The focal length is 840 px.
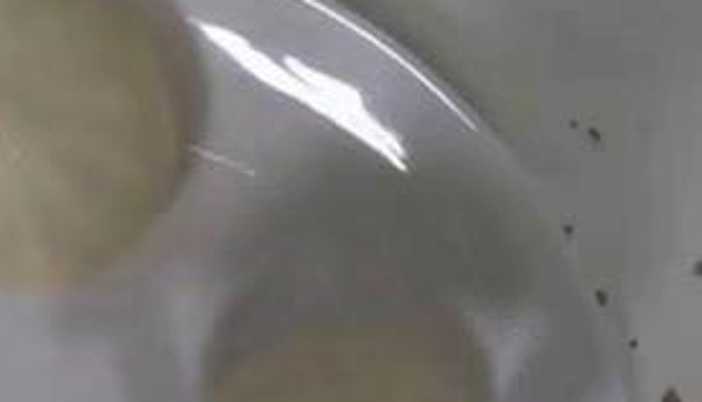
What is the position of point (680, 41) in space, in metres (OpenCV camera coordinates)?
(0.100, -0.048, 0.264)

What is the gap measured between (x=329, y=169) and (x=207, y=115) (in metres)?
0.037

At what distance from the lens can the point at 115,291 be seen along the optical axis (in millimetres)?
231

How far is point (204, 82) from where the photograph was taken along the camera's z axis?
0.755 feet

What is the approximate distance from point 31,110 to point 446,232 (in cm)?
11.8

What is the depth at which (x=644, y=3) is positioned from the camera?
264 mm

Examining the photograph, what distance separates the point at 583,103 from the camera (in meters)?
0.258

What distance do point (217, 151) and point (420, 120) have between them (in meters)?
0.058

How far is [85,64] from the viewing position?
8.55 inches

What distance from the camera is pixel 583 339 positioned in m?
0.244

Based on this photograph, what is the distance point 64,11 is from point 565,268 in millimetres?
155

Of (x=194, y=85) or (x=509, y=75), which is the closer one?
(x=194, y=85)

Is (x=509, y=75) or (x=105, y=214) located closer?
(x=105, y=214)

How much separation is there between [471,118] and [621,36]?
0.059m

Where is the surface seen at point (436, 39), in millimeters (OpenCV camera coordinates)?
(25, -47, 253)

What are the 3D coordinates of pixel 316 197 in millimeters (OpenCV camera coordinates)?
(-10, -1, 238)

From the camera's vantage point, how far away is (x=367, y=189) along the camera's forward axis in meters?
0.239

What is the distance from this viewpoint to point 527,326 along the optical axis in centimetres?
24.3

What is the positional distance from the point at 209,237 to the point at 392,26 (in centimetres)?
8.2

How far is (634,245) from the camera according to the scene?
25.7 centimetres
